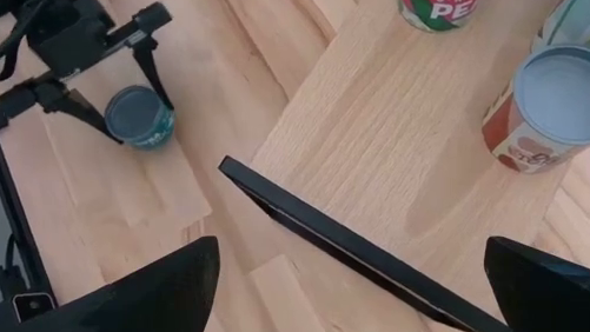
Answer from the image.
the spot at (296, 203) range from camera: 23 centimeters
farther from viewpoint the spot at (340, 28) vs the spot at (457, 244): the spot at (340, 28)
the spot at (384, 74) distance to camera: 29 centimeters
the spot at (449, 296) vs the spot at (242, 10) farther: the spot at (242, 10)
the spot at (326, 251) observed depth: 40 centimeters
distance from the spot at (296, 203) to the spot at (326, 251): 18 centimeters
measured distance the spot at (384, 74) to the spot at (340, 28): 5 centimeters
